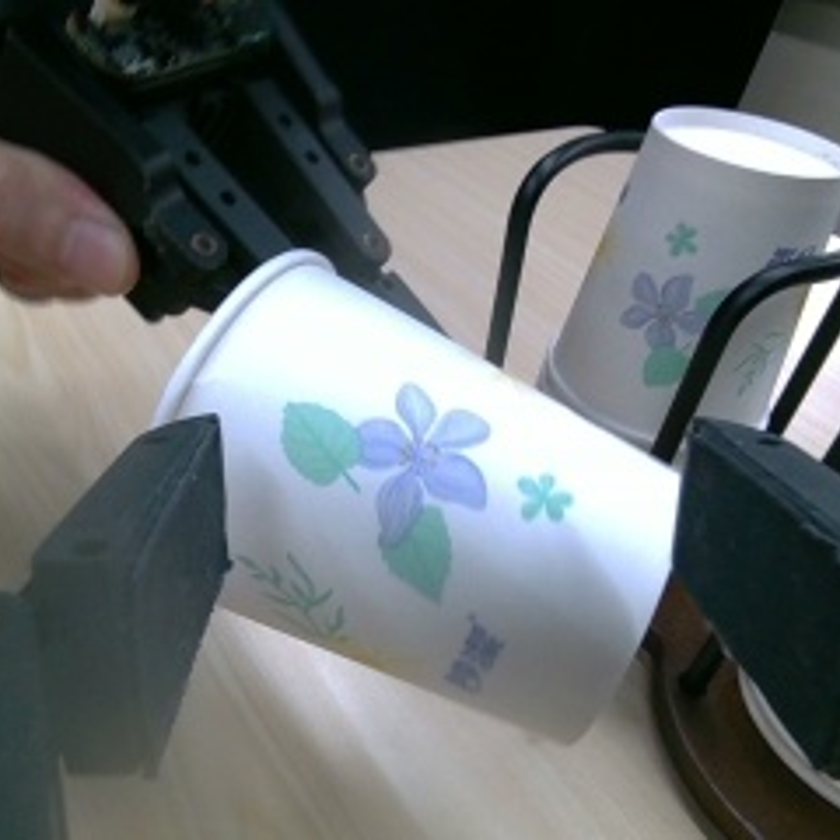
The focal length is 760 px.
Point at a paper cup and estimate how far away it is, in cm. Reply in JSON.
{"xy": [449, 519], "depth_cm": 12.0}
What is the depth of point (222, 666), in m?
0.224
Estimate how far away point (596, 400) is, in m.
0.229
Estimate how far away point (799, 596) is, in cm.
7.4
